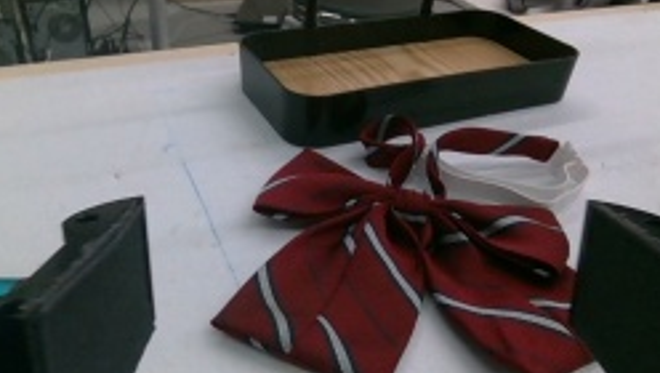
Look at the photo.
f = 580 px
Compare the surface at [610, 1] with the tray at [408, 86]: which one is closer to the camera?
The tray at [408, 86].
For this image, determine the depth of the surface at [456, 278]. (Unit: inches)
8.9 in.
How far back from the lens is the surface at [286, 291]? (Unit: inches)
8.2 in.
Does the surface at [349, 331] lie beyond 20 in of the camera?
No.
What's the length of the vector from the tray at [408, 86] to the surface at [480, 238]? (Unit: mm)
111 mm.
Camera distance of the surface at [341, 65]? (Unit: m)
0.382 m.
